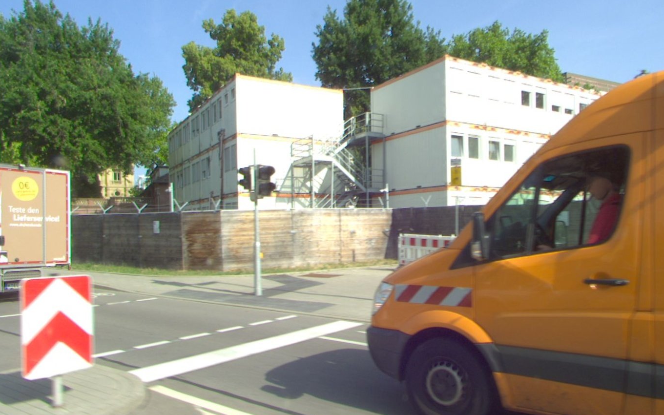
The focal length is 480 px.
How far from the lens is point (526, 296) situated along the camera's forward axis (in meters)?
3.29

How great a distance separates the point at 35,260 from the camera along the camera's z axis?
11.2 metres

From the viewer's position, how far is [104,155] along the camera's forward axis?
3353 cm

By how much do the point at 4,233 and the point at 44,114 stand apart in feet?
73.5

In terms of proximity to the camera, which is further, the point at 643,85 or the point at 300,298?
the point at 300,298

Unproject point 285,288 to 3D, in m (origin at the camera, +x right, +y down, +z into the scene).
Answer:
(-1.21, 2.07, 12.62)

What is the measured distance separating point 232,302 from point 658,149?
928 centimetres

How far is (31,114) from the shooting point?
28592mm

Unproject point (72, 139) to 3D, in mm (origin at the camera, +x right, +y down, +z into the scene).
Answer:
(-16343, -4108, 31521)

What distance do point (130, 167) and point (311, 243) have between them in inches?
827

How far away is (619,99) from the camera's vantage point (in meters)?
3.15

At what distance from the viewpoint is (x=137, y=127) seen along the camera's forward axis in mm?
31836

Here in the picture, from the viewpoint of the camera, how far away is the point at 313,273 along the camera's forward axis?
625 inches

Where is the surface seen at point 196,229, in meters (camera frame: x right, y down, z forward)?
(-4.70, 0.75, 16.96)

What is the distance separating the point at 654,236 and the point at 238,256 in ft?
49.2

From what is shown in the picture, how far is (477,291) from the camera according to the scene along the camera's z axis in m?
3.49

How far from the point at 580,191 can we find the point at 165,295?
1030cm

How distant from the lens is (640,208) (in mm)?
3140

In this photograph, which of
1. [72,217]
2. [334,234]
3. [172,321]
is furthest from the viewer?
[334,234]

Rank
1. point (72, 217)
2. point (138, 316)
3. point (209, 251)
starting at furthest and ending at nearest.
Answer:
1. point (209, 251)
2. point (72, 217)
3. point (138, 316)

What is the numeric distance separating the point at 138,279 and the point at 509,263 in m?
13.7

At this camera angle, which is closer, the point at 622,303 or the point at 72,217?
the point at 622,303

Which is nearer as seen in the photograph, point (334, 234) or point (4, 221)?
point (4, 221)
